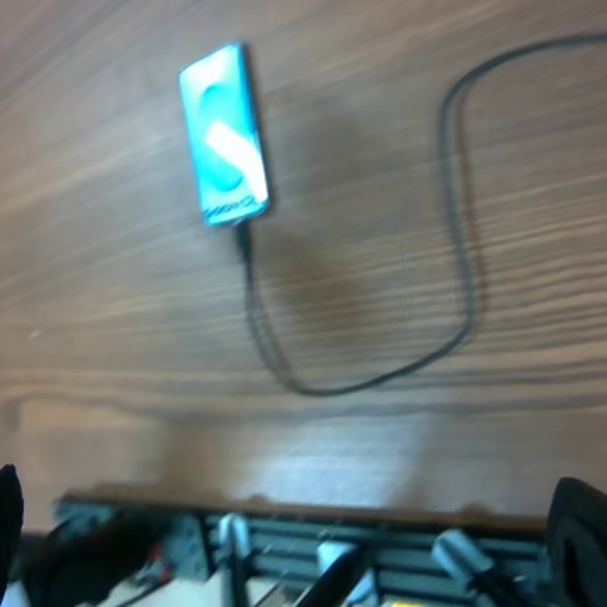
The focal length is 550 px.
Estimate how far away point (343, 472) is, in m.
0.46
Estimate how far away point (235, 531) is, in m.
0.50
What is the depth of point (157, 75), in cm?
51.8
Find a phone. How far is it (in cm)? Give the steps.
Pixel: (216, 93)
Endpoints: (210, 55), (238, 221)
Apparent size = √((238 − 210)² + (221 − 55)²) = 168 px
True size ≈ 14.6 cm
Depth = focal length × true size ÷ apparent size = 550 × 14.6 ÷ 168 = 47.8 cm
